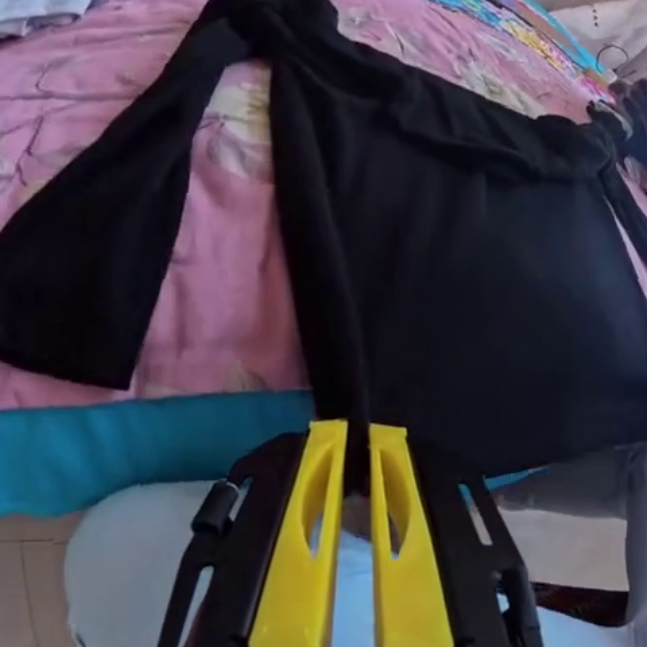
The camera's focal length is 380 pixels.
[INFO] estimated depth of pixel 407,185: 11.3 inches.
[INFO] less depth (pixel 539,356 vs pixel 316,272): Pixel 316,272.
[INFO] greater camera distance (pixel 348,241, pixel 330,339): Pixel 348,241.
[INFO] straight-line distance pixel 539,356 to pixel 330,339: 7.0 inches.
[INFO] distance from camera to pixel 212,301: 8.3 inches.
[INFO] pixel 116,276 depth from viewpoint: 7.4 inches.
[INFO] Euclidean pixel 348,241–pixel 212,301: 3.8 inches.
